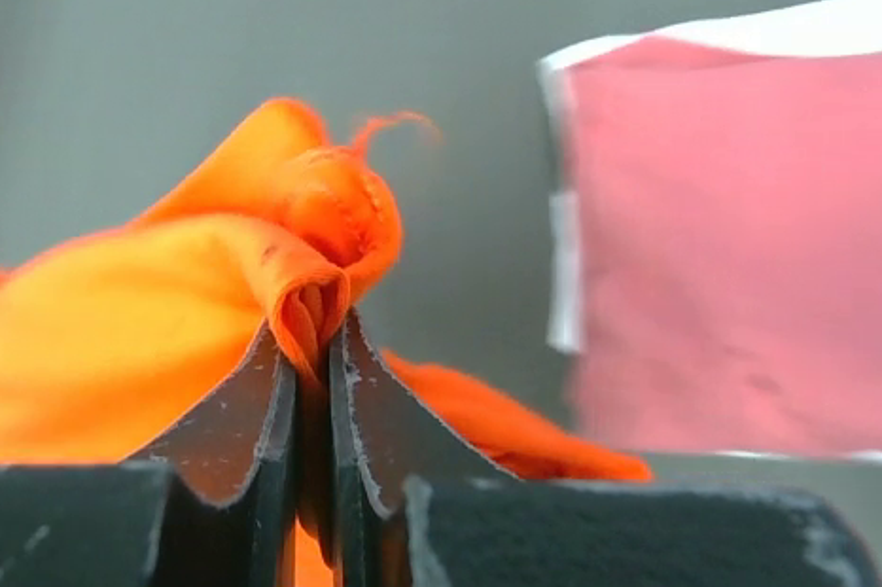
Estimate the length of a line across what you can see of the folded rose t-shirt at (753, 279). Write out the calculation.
True size: about 19.3 cm
Edges: (753, 55), (753, 449)
Apparent size = 449 - 55 = 394 px
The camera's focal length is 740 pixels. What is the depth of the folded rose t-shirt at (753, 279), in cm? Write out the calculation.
Depth = focal length * true size / apparent size = 740 * 19.3 / 394 = 36.2 cm
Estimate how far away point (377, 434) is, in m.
0.083
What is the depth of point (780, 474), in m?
0.342
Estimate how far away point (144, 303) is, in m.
0.185
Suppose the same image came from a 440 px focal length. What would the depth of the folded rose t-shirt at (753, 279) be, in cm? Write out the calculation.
Depth = focal length * true size / apparent size = 440 * 19.3 / 394 = 21.6 cm
